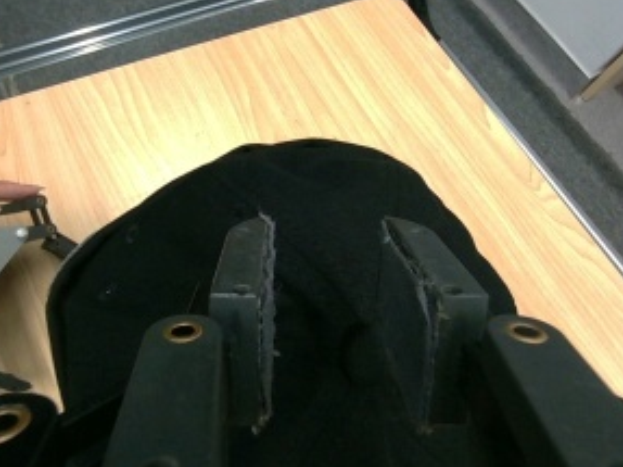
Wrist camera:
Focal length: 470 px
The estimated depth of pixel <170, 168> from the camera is 42.5 cm.
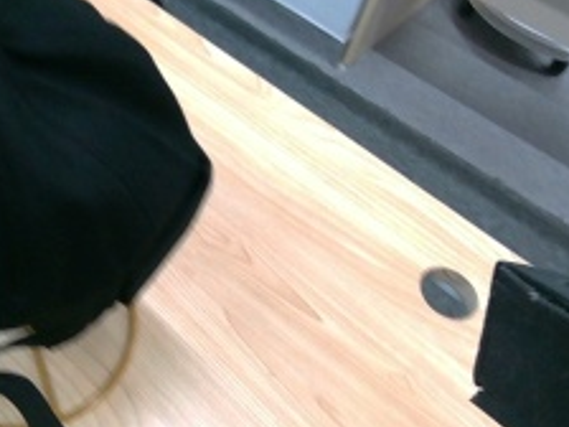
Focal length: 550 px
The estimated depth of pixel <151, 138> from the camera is 22.9 cm.
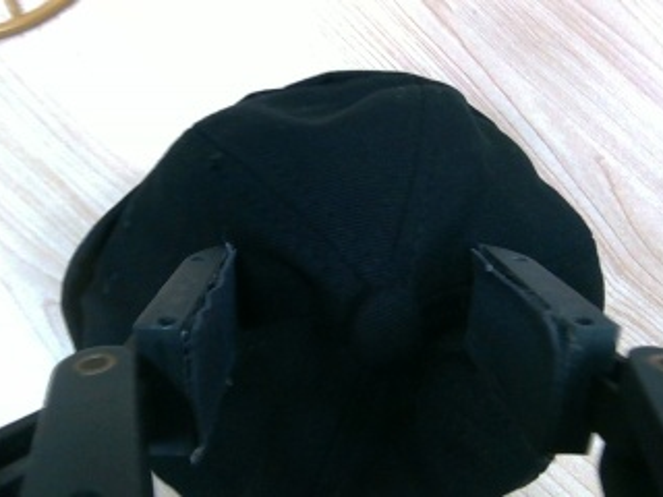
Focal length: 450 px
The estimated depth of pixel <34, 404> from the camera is 19.3 cm.
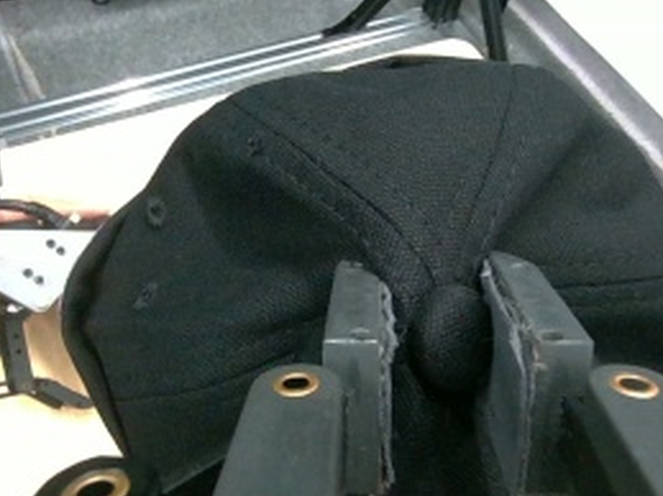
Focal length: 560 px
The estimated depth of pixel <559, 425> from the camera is 7.4 cm.
